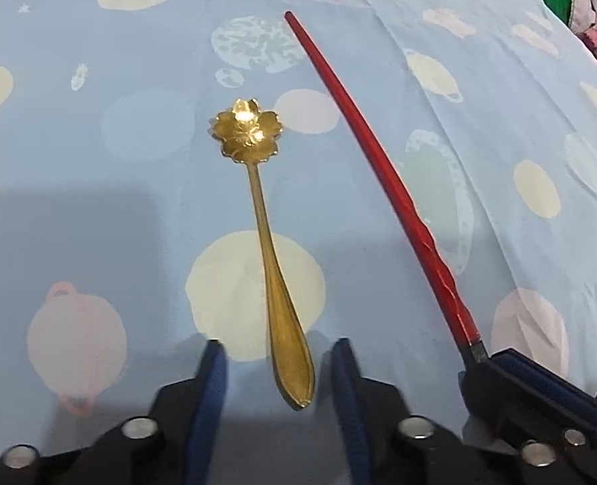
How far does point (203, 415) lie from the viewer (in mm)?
88

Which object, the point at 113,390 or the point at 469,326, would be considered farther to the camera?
the point at 469,326

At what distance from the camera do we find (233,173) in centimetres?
16.0

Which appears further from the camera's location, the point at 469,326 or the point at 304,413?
the point at 469,326

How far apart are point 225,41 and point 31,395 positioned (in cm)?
18.8

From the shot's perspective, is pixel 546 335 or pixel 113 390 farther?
pixel 546 335

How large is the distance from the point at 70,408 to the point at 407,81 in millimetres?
218

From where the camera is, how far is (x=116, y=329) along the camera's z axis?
0.400ft

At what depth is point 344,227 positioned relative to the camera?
157 millimetres

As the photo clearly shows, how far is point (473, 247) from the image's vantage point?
0.542ft

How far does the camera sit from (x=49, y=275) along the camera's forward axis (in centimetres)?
12.5

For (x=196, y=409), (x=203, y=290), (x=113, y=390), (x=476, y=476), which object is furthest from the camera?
(x=203, y=290)

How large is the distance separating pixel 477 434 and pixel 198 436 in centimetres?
10.1

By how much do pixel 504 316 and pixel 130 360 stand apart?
0.464ft

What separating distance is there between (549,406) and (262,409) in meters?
0.090

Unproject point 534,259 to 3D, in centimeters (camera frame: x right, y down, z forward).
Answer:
(11.0, 0.8, 16.9)

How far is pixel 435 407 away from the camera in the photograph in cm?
12.9

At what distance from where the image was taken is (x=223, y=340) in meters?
0.128

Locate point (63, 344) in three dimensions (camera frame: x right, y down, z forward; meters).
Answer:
(-0.076, 0.033, 0.116)

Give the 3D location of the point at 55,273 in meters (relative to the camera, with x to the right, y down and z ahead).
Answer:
(-0.085, 0.011, 0.126)

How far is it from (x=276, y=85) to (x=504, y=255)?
13.2cm

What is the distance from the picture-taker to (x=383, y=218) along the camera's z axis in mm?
163

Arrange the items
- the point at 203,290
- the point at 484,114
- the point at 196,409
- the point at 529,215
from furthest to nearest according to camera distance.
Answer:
1. the point at 484,114
2. the point at 529,215
3. the point at 203,290
4. the point at 196,409
